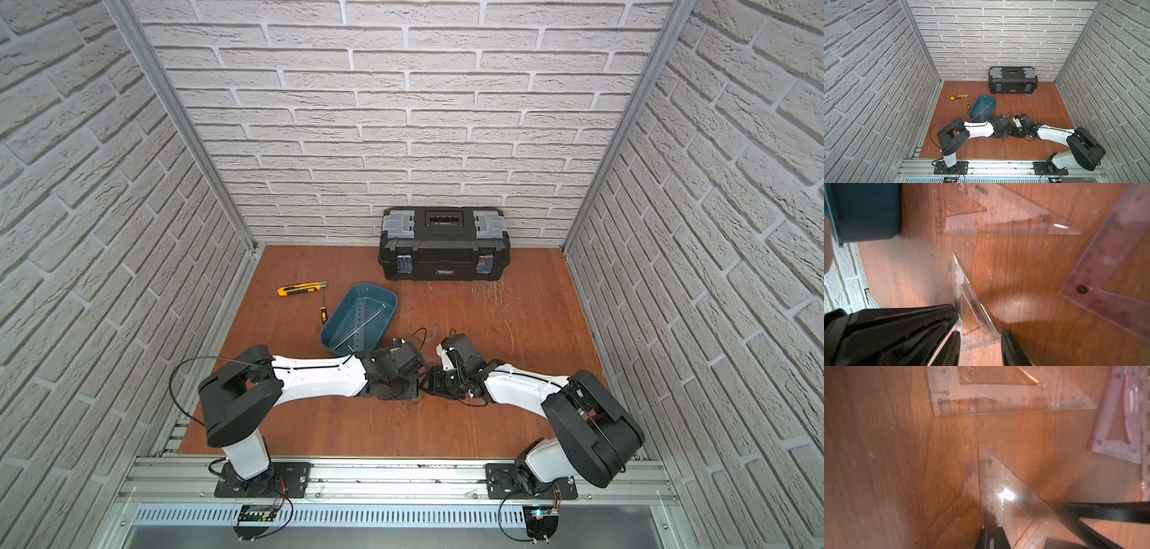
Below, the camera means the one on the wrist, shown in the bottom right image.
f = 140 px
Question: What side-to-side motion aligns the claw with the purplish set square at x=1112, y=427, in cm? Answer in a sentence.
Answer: The lateral offset of the purplish set square at x=1112, y=427 from the gripper fingertips is 9.9 cm to the right.

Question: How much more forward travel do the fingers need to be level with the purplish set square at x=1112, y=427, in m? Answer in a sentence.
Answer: The along-axis distance from the fingertips to the purplish set square at x=1112, y=427 works out to 0.049 m.

